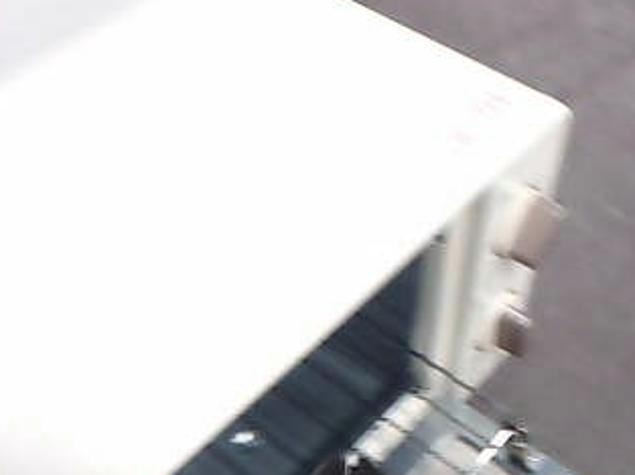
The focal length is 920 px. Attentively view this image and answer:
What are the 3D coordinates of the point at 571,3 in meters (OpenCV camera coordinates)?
(0.232, -0.214, 0.856)

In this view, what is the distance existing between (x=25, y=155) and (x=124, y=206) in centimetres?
5.5

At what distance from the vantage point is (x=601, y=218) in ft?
2.18

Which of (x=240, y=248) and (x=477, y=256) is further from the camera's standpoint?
(x=477, y=256)

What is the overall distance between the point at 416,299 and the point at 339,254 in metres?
0.11

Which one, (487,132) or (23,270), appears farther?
(487,132)

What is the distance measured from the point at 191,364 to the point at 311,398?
0.21 m

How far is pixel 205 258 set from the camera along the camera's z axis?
1.170 ft

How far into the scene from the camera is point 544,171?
43.4 centimetres

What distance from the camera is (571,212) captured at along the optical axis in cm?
66.9

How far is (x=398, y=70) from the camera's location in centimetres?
43.9

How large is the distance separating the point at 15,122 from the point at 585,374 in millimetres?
363

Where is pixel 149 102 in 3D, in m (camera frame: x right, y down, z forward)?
(-0.076, -0.061, 0.424)

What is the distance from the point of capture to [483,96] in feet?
1.39

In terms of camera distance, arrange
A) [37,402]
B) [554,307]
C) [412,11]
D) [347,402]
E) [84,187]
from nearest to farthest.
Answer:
[37,402]
[84,187]
[347,402]
[554,307]
[412,11]

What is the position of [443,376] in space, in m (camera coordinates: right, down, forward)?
(0.068, 0.075, 0.491)

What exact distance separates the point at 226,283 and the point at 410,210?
0.267 feet

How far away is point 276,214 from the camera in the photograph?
373mm

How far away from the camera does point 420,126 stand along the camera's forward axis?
41.0 centimetres

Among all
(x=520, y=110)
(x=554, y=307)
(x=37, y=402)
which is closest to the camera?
(x=37, y=402)

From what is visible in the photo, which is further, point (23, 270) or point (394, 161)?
point (394, 161)

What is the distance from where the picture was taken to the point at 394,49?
17.71 inches

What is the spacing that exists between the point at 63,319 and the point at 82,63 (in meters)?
0.16
